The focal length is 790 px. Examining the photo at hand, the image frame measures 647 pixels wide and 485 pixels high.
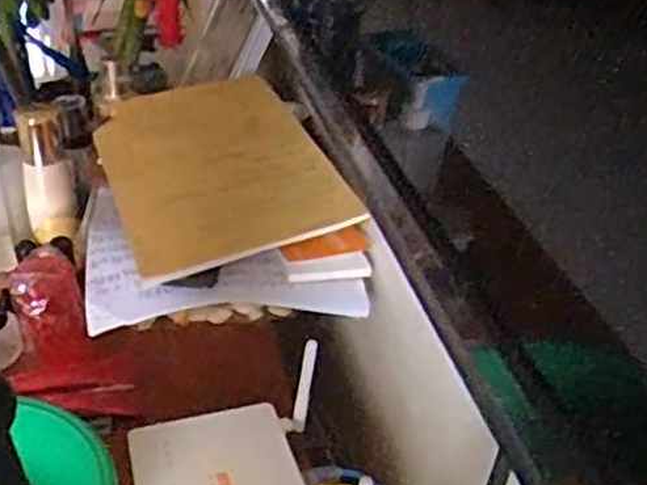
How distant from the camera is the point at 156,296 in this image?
55.8 cm

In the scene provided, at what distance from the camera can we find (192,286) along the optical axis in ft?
1.828

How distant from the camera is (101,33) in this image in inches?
71.42

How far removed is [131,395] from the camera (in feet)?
2.072

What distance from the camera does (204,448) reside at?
21.62 inches

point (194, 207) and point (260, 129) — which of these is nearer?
point (194, 207)

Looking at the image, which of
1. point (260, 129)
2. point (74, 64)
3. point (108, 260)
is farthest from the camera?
point (74, 64)

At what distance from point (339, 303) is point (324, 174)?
0.347 ft

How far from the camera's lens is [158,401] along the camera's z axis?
0.630m

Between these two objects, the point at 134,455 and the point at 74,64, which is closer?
the point at 134,455

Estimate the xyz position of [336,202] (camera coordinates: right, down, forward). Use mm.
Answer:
(9, -29, 583)

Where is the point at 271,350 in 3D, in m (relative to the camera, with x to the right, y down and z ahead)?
(-0.047, 0.096, 0.699)

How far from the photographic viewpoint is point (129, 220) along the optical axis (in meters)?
0.594

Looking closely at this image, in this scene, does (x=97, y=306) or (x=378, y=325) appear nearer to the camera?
(x=97, y=306)

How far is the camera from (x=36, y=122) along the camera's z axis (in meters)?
0.704

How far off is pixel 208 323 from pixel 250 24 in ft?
1.101

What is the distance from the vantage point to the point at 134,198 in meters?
0.616

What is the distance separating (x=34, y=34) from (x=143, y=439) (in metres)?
1.170

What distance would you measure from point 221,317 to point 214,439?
0.565ft

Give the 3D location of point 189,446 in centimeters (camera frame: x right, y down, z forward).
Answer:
(-9.5, 14.4, 55.1)

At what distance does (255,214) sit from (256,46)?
0.335 m

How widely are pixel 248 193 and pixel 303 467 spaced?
20.8 cm

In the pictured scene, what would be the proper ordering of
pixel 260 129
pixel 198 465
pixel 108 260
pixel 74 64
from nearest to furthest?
pixel 198 465 → pixel 108 260 → pixel 260 129 → pixel 74 64
